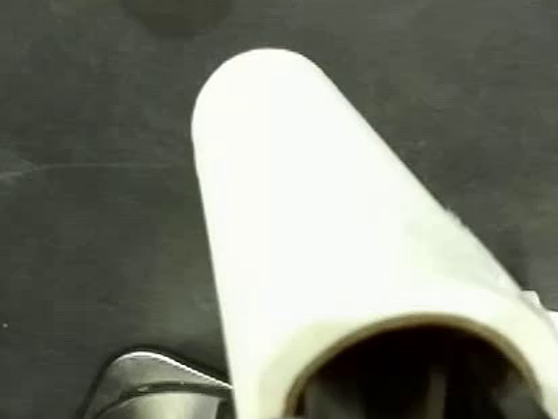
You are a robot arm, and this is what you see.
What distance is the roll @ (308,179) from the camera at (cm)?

19.6 centimeters

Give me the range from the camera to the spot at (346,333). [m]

0.151 meters

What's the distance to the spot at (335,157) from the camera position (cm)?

20.5 centimeters

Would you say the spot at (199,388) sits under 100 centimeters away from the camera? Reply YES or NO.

YES

